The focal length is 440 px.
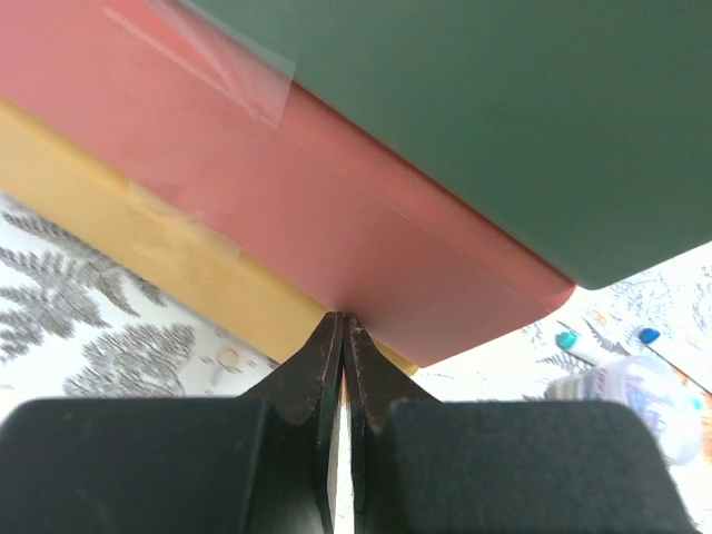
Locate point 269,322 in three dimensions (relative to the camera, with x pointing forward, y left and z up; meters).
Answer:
(0.172, 0.030, -0.020)

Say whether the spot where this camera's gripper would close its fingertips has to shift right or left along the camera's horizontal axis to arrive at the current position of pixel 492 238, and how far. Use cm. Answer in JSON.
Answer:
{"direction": "right", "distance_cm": 3.5}

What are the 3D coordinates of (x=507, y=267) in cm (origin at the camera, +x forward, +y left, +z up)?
(10.1, -3.7, 0.1)

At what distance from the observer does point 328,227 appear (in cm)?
11.6

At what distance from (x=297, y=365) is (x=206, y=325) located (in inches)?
5.19

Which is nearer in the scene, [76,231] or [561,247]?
[561,247]

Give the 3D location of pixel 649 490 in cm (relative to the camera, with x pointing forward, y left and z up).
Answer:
(2.9, -2.1, -1.5)

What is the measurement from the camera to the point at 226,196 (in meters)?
0.12

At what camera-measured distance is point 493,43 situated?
0.227 ft

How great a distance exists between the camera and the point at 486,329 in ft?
0.39

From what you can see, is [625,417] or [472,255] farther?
[472,255]

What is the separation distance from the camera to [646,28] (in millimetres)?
60

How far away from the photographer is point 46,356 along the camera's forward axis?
18.2 centimetres

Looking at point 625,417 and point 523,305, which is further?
point 523,305

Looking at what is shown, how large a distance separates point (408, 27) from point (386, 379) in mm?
65

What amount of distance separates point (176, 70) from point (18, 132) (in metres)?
0.09

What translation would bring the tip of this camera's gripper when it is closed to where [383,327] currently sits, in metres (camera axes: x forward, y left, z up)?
(-0.009, -0.013, 0.000)

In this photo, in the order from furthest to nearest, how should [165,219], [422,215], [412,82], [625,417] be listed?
[165,219], [422,215], [412,82], [625,417]

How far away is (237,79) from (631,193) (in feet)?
0.27

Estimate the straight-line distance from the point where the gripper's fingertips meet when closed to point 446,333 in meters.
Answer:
0.04

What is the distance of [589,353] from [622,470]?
0.32 meters

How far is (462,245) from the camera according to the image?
0.10 m

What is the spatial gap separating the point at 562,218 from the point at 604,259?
14 mm

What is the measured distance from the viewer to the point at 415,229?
10.3 centimetres

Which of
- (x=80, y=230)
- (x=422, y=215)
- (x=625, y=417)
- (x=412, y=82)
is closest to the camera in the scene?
(x=625, y=417)

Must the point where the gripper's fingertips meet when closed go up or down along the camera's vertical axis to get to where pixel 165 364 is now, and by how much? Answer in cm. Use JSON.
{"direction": "down", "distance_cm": 2.5}

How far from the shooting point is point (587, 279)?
96 millimetres
